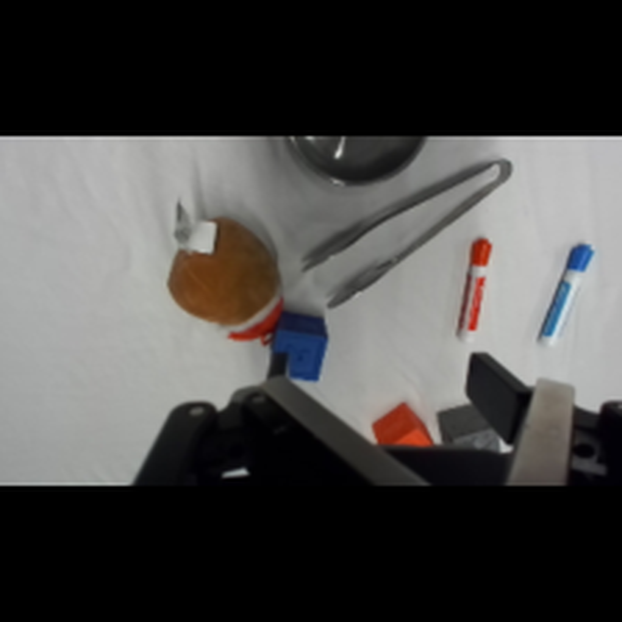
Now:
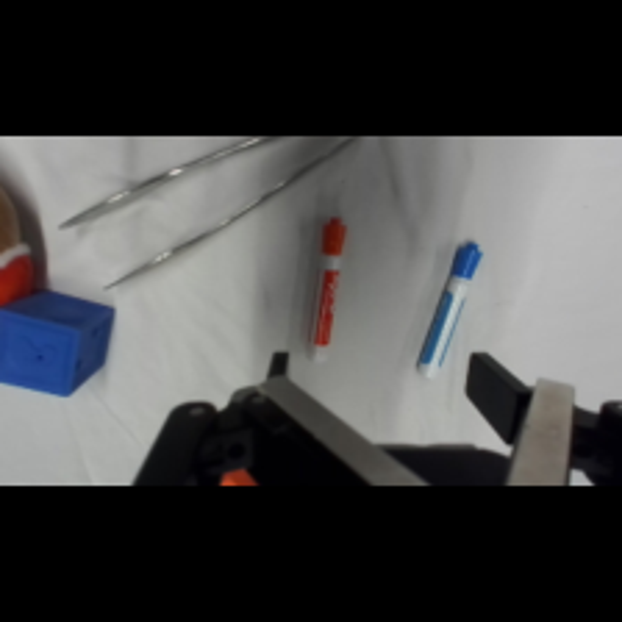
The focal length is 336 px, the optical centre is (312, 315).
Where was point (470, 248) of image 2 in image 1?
[583, 248]
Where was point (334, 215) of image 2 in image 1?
[483, 237]
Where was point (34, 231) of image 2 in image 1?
[276, 273]
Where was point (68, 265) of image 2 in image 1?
[296, 293]
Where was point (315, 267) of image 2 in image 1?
[466, 275]
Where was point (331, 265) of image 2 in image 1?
[479, 272]
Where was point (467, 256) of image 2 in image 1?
[581, 255]
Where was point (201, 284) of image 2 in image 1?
[385, 296]
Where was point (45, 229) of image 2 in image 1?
[281, 269]
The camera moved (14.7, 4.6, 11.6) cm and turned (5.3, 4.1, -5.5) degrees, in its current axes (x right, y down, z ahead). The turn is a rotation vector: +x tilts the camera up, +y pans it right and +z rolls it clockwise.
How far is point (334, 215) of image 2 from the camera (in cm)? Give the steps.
Match in image 1: (483, 237)
Lens distortion: small
Without the rotation = (483, 237) rotated by (-5.3, -4.1, 5.5) degrees = (456, 286)
Disparity in x = 456 − 334 = 122 px
Pixels from centre = 456 − 312 = 144 px
Depth = (focal length × move right − pixels from centre × move ahead) / disparity = (336 × 14.7 − 144 × 11.6) / 122 = (4939.2 − 1670.4) / 122 = 3268.8 / 122 = 26.8 cm
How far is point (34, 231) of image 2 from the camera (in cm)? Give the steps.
Match in image 1: (276, 273)
Lens distortion: small
Without the rotation = (276, 273) rotated by (-5.3, -4.1, 5.5) degrees = (255, 300)
Disparity in x = 255 − 34 = 221 px
Pixels from centre = 255 − 312 = -57 px
Depth = (focal length × move right − pixels from centre × move ahead) / disparity = (336 × 14.7 − (-57) × 11.6) / 221 = (4939.2 − (-661.2)) / 221 = 5600.4 / 221 = 25.3 cm
